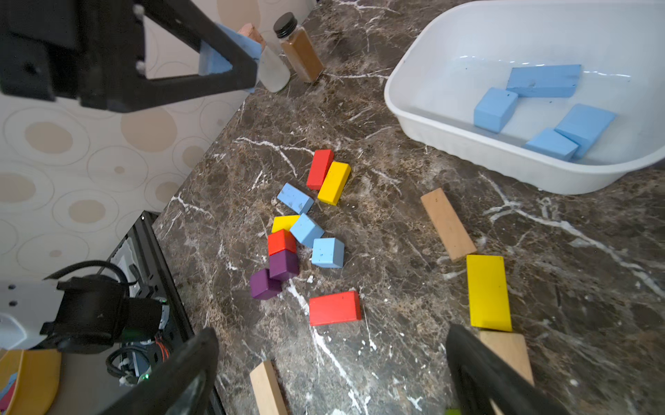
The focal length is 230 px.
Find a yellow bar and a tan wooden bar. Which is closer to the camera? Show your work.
Yellow bar: pixel (488, 291), depth ≈ 21.2 cm
Tan wooden bar: pixel (448, 224), depth ≈ 24.8 cm
Depths: 21.2 < 24.8
Answer: yellow bar
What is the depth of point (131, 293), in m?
0.472
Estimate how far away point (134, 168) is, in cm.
55.1
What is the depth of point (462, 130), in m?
0.224
